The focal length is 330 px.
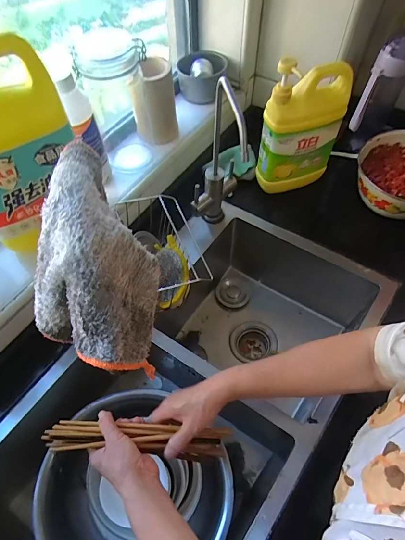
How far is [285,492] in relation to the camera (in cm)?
43.6

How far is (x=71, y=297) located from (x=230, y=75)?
0.736 metres

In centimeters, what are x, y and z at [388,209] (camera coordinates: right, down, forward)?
(35.8, -10.9, 67.4)

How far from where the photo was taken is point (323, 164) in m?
0.735

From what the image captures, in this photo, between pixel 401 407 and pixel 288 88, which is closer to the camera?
pixel 401 407

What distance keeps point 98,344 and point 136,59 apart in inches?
18.94

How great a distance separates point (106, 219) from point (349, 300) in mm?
606

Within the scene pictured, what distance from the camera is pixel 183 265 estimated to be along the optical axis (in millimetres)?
554

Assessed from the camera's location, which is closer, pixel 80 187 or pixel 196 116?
pixel 80 187

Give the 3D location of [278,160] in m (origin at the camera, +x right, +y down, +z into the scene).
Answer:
(0.145, -0.204, 0.681)

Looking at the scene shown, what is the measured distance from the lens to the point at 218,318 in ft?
2.613

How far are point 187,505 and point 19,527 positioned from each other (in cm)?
32.1

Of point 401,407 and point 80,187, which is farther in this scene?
point 401,407

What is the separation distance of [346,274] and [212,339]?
12.89 inches

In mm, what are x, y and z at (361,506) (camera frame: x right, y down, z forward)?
(146, 218, 280)

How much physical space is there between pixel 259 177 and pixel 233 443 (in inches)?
22.21

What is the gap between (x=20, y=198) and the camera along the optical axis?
0.488 meters

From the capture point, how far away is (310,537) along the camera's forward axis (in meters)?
0.443

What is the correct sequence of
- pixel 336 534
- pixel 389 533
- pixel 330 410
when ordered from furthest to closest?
pixel 330 410 > pixel 336 534 > pixel 389 533

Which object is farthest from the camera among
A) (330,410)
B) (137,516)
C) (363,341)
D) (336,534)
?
(330,410)

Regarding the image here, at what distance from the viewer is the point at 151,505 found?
340 millimetres

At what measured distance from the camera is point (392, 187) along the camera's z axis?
65.2 centimetres

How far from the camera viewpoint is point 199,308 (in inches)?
31.19
